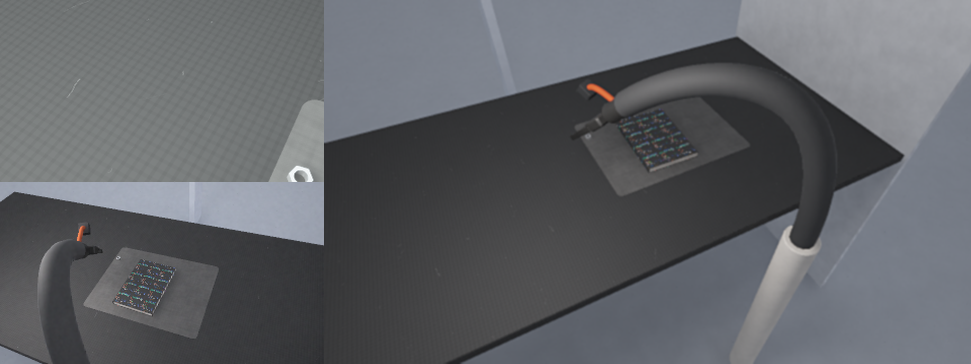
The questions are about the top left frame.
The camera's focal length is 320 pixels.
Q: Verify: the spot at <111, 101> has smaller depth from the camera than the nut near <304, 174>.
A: nope
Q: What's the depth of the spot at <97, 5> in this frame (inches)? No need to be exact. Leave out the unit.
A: 15
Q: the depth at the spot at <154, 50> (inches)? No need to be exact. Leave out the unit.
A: 13
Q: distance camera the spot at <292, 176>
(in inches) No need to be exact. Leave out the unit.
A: 9
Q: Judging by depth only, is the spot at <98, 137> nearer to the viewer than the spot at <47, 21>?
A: yep
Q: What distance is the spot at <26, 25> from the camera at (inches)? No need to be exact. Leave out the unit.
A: 14
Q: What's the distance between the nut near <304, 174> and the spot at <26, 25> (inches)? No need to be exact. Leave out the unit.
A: 12
